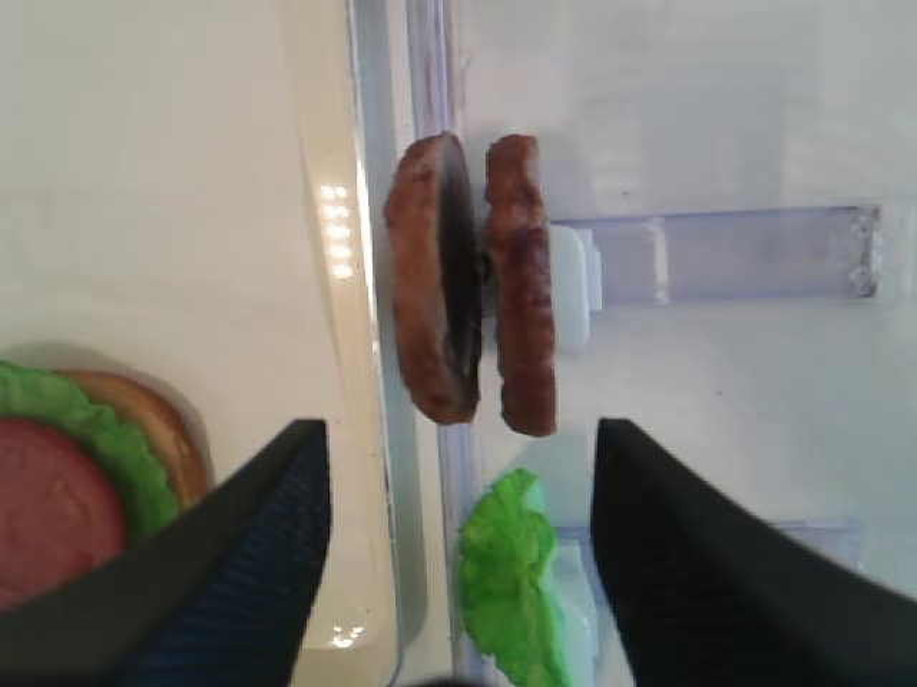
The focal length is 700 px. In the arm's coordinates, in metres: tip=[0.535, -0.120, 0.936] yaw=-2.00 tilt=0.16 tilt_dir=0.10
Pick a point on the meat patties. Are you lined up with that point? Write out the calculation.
Meat patties: at (473, 286)
Spot straight below the gripper: (481, 343)
Gap right in the picture ≈ -0.003 m
Gap up in the picture ≈ 0.014 m
Picture right, in the arm's axes = (cos(yaw), sin(yaw)) = (cos(-2.00), sin(-2.00)) = (-0.416, -0.909)
Picture up, in the arm's axes = (-sin(yaw), cos(yaw)) = (0.909, -0.416)
Move = gap right · picture right + gap up · picture up = -0.003 · (-0.416, -0.909) + 0.014 · (0.909, -0.416) = (0.014, -0.003) m
New position = tip + move = (0.535, -0.120) + (0.014, -0.003) = (0.549, -0.123) m
Distance to move = √(0.014² + (-0.003)²) = 0.014 m
Lined up (within 0.02 m)? 0.014 < 0.02, so yes
